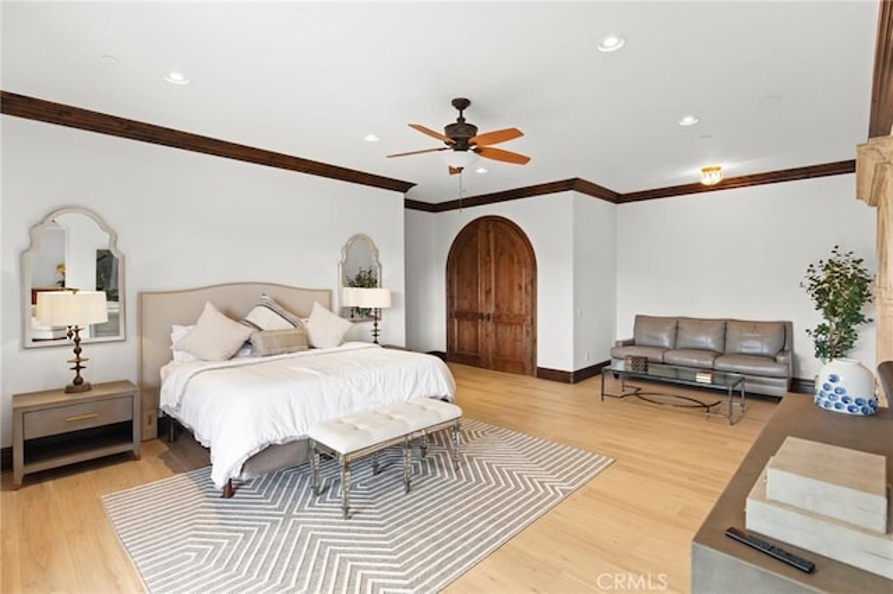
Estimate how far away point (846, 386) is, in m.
1.564
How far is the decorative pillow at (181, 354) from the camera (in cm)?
408.2
